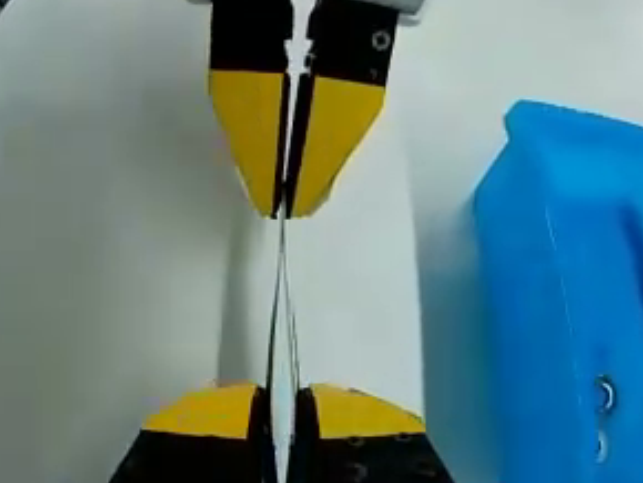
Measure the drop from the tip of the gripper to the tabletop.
About 18 millimeters

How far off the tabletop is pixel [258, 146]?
About 51 millimeters

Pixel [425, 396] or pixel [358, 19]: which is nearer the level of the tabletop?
Pixel [425, 396]

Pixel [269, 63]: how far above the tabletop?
About 72 millimeters

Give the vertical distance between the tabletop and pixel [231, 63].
About 70 millimeters

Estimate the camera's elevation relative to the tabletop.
About 155 millimeters

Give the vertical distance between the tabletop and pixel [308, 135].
About 55 millimeters

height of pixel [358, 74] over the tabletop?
About 71 millimeters

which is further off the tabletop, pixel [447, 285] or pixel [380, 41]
Pixel [380, 41]

